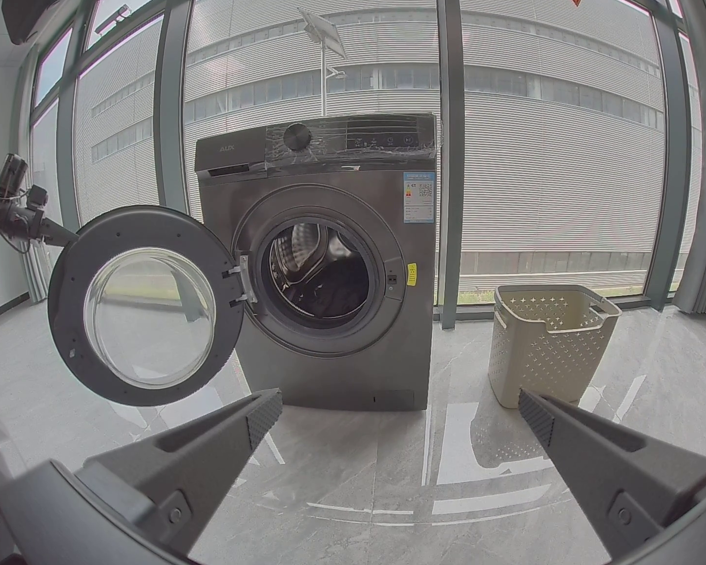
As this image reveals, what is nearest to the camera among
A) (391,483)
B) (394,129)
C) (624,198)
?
(394,129)

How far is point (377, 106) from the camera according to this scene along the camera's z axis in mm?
974

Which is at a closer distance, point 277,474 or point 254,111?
point 277,474

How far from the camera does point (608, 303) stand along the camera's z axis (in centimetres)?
55.3

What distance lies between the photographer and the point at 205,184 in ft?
1.870

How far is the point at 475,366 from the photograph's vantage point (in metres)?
0.899

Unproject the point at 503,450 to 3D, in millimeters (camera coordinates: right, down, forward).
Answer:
(395, 479, 555)

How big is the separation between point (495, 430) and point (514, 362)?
0.719 feet

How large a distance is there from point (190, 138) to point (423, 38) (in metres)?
1.305

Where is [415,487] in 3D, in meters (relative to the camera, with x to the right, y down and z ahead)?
(0.134, 0.511, 0.521)

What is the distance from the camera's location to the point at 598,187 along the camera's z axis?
2.805ft

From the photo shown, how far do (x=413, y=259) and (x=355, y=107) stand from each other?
2.833 ft

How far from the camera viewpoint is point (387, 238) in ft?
1.796

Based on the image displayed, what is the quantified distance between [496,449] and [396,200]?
28.00 inches

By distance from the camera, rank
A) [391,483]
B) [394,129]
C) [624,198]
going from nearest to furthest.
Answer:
[394,129]
[391,483]
[624,198]

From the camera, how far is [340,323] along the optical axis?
26.70 inches

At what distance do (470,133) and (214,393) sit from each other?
4.808ft

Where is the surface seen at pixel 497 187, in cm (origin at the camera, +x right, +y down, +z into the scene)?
(63.2, -42.3, 96.4)

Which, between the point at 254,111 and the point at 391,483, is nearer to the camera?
the point at 391,483

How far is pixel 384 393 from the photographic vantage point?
2.367ft

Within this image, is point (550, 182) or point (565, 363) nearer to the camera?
point (565, 363)

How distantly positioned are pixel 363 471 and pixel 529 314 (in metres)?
0.733

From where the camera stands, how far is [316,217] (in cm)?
55.8
